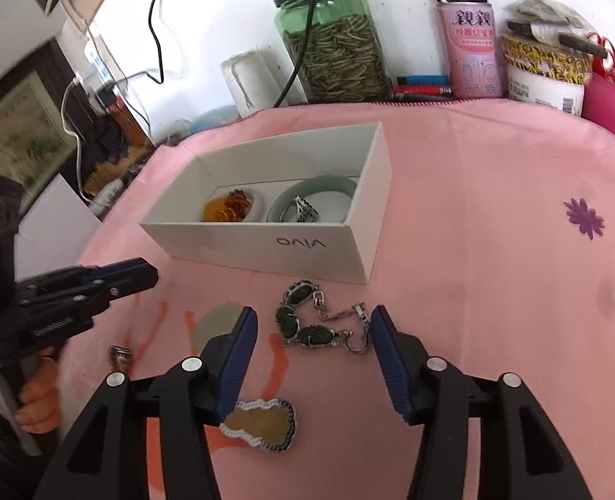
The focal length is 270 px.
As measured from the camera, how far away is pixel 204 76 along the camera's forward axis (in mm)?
394

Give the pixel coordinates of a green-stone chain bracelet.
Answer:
[316,324]

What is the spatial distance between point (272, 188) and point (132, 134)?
2.292 meters

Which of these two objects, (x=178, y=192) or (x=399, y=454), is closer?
(x=399, y=454)

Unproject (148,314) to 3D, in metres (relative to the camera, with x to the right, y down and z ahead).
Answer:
(-0.134, 0.054, 0.192)

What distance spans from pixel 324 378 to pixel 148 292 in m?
0.180

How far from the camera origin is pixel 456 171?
16.6 centimetres

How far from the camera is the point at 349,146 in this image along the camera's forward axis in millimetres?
179

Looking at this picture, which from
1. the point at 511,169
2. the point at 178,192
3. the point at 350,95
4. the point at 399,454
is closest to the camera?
the point at 399,454

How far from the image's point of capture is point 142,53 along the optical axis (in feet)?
1.207

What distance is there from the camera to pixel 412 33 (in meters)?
0.227

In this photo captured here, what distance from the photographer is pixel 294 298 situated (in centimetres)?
15.1

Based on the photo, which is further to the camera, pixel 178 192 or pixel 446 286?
pixel 178 192

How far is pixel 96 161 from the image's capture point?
1.757m

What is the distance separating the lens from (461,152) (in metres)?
0.176

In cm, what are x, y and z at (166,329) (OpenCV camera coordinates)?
(-10.5, 5.9, 17.3)

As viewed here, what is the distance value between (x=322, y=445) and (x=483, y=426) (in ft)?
0.229

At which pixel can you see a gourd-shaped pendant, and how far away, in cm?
(264,426), 10.4 cm

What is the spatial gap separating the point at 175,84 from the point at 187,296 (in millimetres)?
481
